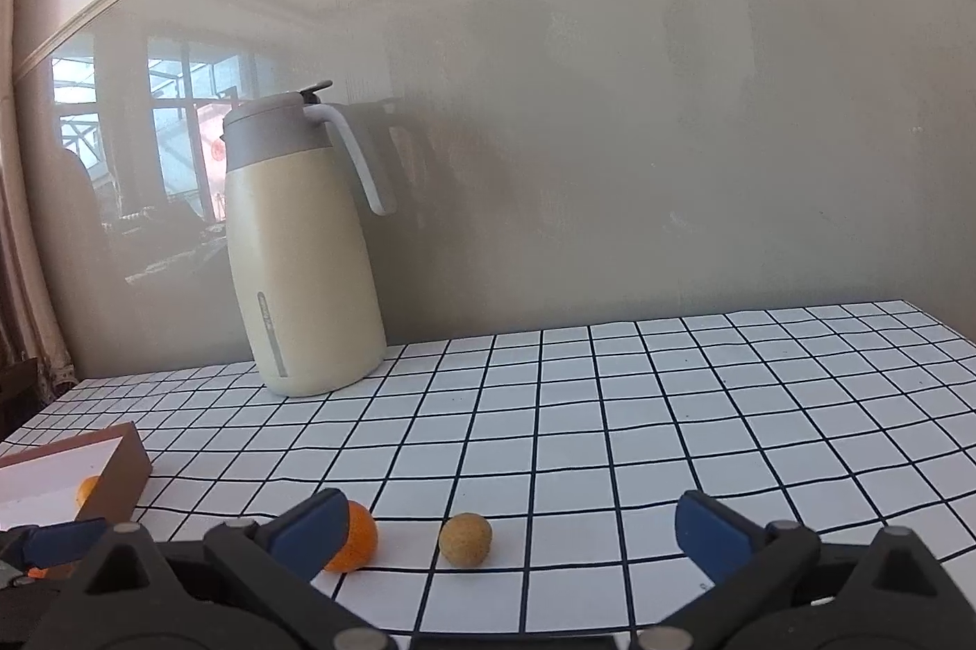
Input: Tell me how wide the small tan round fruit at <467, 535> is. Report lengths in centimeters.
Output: 2.4
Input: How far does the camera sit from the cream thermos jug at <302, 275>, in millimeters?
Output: 409
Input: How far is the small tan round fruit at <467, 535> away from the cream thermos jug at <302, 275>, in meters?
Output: 0.285
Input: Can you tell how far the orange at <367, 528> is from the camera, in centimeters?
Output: 24.3
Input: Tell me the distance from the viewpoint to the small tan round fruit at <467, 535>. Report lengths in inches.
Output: 9.2
